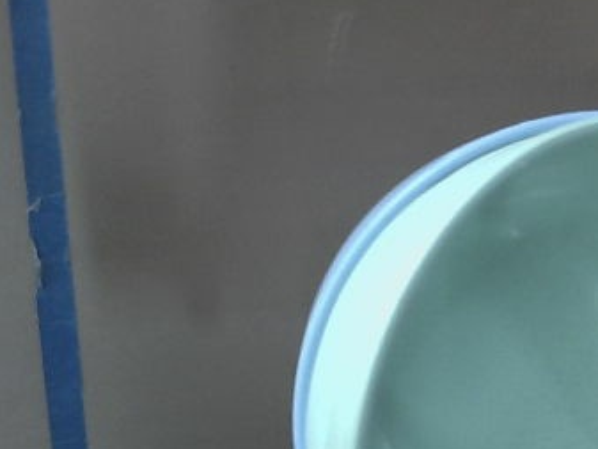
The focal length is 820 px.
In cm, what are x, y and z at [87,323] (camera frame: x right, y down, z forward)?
(-5.9, 2.8, 22.9)

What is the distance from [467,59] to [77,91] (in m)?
0.108

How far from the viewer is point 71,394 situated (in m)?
0.233

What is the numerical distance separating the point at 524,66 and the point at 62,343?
15.2cm

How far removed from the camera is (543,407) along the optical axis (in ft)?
0.798

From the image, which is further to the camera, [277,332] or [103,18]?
[277,332]

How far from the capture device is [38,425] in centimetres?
23.3

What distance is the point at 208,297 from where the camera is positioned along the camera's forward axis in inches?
9.18

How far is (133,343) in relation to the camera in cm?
23.2

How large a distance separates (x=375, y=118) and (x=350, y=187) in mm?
21

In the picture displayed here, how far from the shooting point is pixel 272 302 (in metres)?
0.236

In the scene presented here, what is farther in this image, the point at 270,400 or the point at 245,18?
the point at 270,400

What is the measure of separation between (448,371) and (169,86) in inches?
4.38

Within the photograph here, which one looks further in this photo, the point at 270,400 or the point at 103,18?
the point at 270,400

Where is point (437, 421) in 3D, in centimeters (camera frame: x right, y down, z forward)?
(3.9, 5.6, 23.7)

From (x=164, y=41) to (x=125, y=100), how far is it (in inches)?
0.74

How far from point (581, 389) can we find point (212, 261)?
114 millimetres

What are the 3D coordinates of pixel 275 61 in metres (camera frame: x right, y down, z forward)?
(-0.006, -0.045, 0.224)

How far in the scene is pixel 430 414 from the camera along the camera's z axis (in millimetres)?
235

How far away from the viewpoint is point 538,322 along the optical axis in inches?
9.33

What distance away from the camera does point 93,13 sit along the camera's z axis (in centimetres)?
21.5
